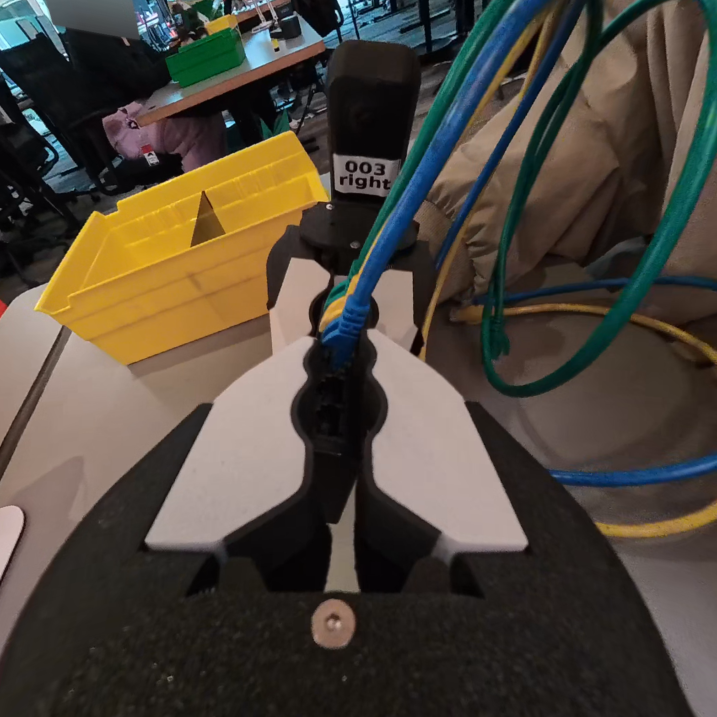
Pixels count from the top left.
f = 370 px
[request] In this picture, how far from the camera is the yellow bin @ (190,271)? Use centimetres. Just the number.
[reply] 33.5
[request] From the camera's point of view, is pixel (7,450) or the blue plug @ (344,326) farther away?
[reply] pixel (7,450)
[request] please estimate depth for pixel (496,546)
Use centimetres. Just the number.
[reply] 6.3
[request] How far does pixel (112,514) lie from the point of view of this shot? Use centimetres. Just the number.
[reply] 6.4
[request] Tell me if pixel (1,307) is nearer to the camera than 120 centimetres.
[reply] no
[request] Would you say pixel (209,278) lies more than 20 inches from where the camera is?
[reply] no
